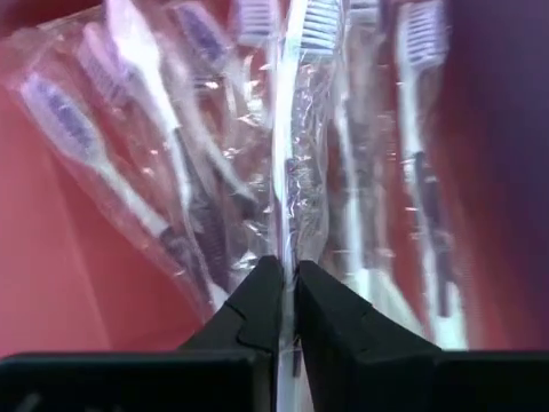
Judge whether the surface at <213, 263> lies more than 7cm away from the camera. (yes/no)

yes

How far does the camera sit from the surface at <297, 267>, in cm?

approx. 10.0cm

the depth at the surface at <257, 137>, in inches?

approx. 4.9in

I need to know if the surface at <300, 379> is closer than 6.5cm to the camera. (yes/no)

no

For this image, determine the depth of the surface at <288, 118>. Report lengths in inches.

approx. 4.6in

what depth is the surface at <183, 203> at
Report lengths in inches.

approx. 4.7in

